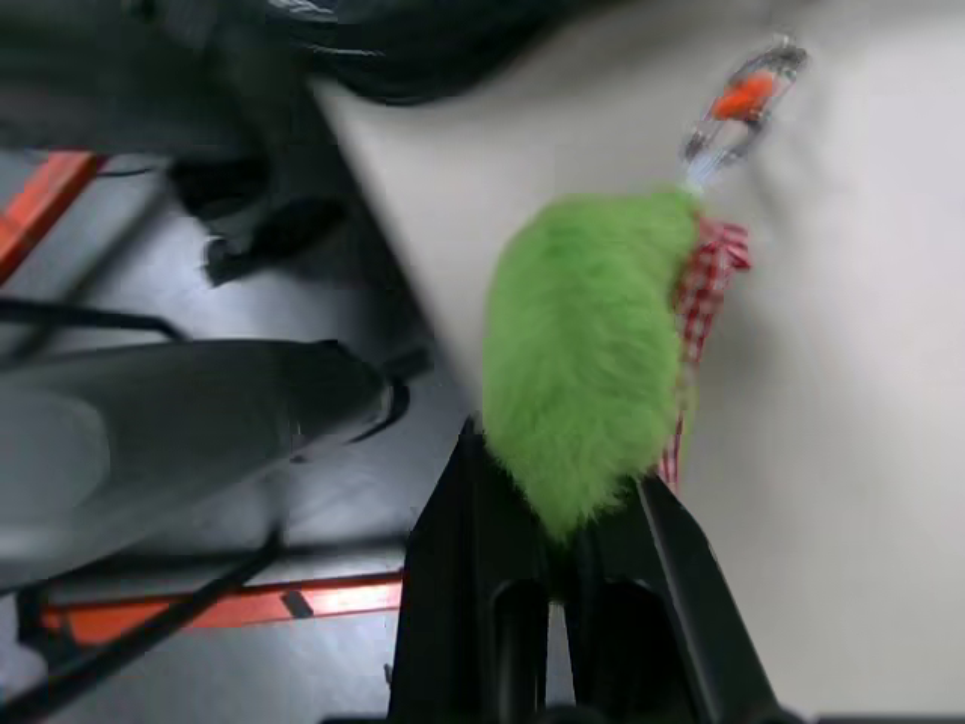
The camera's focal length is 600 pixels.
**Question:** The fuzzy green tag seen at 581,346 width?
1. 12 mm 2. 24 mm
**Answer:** 2. 24 mm

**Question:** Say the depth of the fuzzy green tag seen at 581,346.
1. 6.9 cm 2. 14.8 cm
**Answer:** 1. 6.9 cm

